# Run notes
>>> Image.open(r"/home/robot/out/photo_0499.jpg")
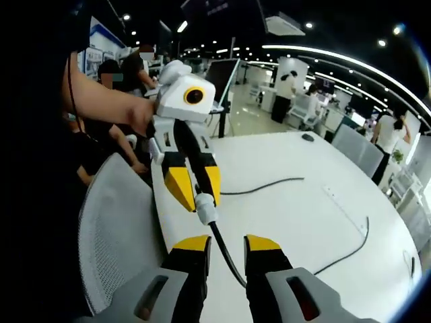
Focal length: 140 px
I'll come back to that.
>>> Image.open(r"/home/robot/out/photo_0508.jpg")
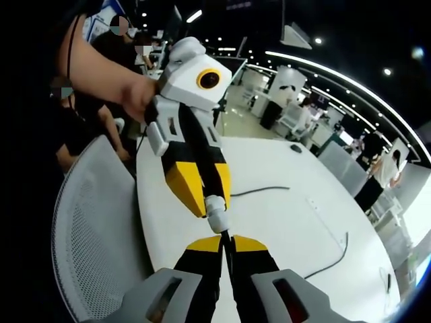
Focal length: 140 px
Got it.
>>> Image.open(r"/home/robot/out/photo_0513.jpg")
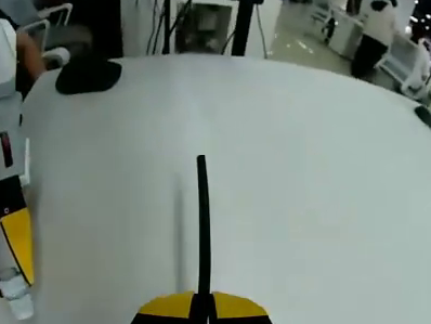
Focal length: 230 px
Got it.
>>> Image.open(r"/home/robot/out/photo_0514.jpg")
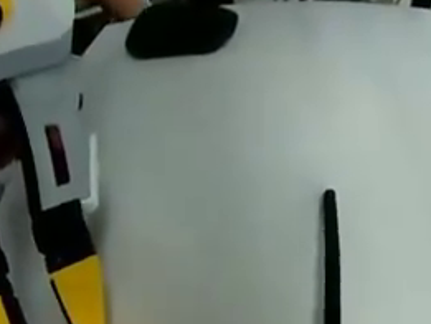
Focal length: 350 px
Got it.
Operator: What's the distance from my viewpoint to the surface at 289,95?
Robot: ~222 mm
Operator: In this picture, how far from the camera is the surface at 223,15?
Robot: ~280 mm
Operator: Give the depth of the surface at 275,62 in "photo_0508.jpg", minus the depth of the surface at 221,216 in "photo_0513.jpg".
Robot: 4159 mm
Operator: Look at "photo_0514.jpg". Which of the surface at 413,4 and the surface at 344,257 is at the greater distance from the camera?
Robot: the surface at 413,4
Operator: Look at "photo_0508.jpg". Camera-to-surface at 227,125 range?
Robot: ~2840 mm
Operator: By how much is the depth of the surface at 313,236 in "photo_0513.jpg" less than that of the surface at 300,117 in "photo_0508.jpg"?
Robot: 2274 mm
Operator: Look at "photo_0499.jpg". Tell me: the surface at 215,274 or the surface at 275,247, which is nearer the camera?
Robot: the surface at 275,247
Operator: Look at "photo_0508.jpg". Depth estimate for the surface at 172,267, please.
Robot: ~217 mm
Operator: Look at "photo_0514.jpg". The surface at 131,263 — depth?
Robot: ~157 mm
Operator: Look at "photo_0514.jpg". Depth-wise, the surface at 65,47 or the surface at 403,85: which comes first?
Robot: the surface at 65,47
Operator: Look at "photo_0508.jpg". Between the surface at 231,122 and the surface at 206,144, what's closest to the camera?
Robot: the surface at 206,144
